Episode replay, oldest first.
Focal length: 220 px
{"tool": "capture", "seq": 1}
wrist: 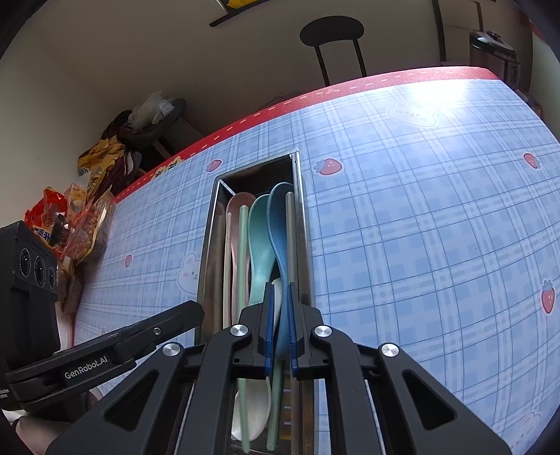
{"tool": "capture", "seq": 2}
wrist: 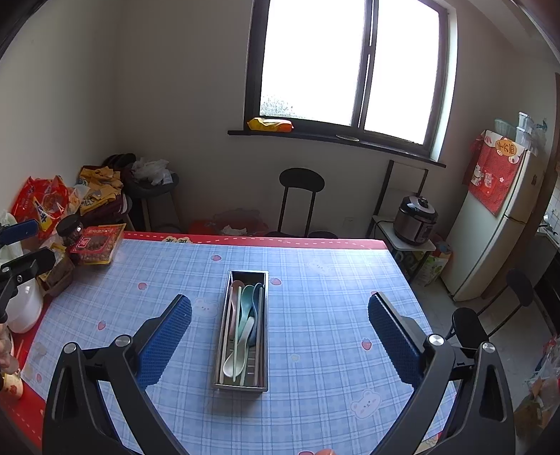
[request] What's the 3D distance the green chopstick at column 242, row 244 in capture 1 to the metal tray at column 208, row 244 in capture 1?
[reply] 3.2 centimeters
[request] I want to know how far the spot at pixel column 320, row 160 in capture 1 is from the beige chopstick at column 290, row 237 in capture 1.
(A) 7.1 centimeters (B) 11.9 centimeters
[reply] (B) 11.9 centimeters
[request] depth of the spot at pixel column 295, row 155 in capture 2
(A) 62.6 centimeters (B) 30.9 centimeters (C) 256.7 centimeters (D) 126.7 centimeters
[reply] (D) 126.7 centimeters
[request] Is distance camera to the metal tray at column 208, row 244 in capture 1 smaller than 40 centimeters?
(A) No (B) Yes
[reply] (B) Yes
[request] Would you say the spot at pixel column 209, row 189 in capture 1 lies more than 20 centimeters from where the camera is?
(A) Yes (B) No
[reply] (A) Yes
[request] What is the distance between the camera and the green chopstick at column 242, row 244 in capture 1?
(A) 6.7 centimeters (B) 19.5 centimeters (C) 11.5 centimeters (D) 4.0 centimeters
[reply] (B) 19.5 centimeters
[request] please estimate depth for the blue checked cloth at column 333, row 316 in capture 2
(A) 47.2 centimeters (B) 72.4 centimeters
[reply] (A) 47.2 centimeters
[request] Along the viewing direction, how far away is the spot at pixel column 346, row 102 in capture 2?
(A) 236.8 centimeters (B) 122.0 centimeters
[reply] (B) 122.0 centimeters
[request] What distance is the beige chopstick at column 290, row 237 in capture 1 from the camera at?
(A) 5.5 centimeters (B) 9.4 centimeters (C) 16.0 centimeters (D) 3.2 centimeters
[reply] (C) 16.0 centimeters
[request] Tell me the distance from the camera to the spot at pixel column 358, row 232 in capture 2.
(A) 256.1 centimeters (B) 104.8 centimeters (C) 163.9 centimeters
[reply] (C) 163.9 centimeters
